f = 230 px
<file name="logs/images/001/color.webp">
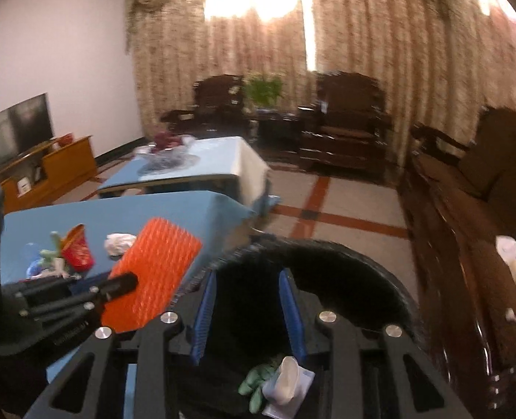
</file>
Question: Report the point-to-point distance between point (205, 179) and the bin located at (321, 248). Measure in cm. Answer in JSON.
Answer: {"value_cm": 50.7}

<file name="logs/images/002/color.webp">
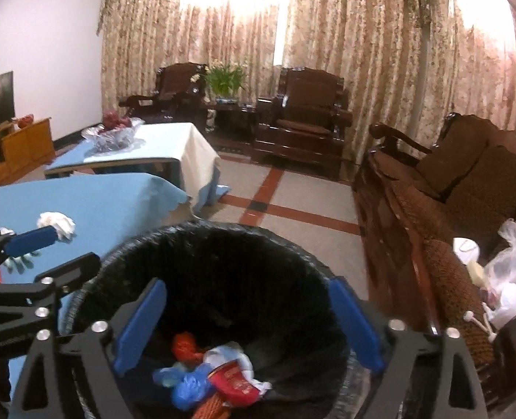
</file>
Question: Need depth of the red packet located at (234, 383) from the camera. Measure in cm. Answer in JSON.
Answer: {"value_cm": 27.7}

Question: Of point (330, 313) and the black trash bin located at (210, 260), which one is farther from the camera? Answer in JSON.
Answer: {"value": "black trash bin located at (210, 260)"}

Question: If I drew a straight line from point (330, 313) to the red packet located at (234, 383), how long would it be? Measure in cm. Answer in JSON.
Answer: {"value_cm": 19.8}

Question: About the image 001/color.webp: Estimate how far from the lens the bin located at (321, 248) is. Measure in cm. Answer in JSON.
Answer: {"value_cm": 34.1}

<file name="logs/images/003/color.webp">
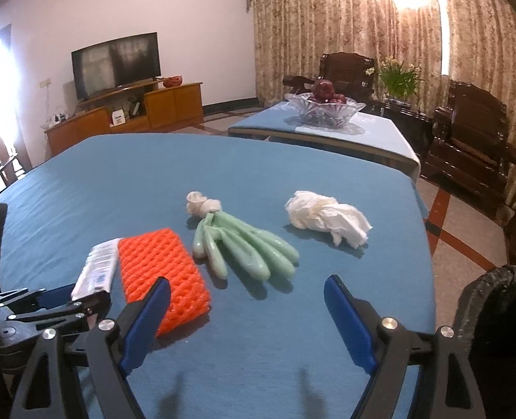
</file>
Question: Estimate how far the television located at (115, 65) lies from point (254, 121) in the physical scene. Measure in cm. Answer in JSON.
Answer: {"value_cm": 253.8}

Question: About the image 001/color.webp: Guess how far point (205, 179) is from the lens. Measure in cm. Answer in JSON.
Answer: {"value_cm": 73.6}

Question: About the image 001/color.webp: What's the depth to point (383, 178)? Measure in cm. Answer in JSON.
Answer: {"value_cm": 179.4}

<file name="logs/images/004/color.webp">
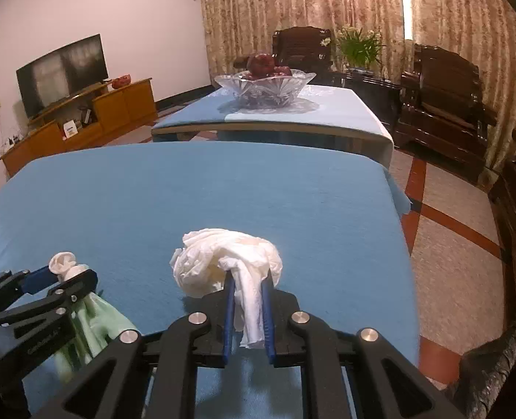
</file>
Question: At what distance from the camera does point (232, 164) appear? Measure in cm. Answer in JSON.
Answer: {"value_cm": 31.2}

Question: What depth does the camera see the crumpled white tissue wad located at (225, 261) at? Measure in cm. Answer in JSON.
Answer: {"value_cm": 12.3}

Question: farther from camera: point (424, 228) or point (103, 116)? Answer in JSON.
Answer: {"value": "point (103, 116)"}

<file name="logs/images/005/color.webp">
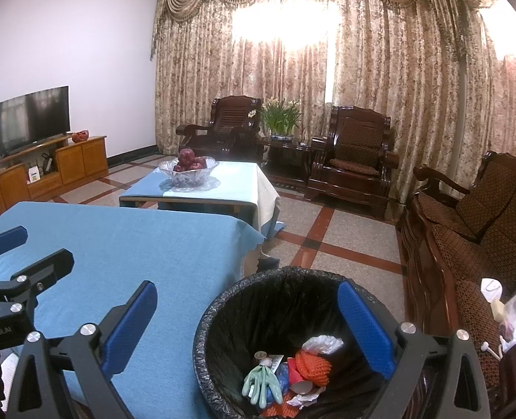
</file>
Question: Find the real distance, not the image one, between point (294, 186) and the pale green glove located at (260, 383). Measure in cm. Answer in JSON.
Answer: {"value_cm": 213.8}

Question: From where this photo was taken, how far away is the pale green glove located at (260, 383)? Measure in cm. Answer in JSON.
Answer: {"value_cm": 35.9}

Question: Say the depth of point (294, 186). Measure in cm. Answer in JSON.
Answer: {"value_cm": 237.6}

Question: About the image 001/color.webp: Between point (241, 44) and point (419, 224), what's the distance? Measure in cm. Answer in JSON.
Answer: {"value_cm": 278.5}

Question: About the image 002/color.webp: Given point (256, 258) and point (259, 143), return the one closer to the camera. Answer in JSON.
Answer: {"value": "point (256, 258)"}

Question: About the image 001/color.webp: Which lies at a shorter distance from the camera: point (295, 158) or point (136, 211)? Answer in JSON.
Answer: {"value": "point (136, 211)"}

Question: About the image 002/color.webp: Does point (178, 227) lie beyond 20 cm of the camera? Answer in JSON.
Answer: {"value": true}

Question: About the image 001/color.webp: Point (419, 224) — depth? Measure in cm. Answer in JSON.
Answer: {"value_cm": 99.9}

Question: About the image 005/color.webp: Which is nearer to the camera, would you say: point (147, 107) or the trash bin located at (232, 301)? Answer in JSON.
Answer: {"value": "trash bin located at (232, 301)"}

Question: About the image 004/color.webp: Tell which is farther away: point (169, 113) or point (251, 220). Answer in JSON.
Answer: {"value": "point (169, 113)"}

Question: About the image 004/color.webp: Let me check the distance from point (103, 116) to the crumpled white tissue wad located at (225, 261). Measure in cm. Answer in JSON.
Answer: {"value_cm": 284.1}

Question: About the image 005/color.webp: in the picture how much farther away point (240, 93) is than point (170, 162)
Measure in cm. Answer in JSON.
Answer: {"value_cm": 187.3}

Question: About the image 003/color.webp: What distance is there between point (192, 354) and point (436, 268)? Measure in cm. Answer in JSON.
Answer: {"value_cm": 108.3}

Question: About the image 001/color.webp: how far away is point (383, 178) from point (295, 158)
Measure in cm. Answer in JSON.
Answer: {"value_cm": 87.3}

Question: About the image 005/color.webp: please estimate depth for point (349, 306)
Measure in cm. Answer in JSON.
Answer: {"value_cm": 10.2}

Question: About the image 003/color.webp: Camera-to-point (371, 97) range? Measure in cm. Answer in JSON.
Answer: {"value_cm": 218.1}

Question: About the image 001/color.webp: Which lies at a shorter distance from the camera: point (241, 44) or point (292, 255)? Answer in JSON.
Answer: {"value": "point (292, 255)"}

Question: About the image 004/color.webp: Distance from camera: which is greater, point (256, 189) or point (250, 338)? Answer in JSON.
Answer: {"value": "point (256, 189)"}

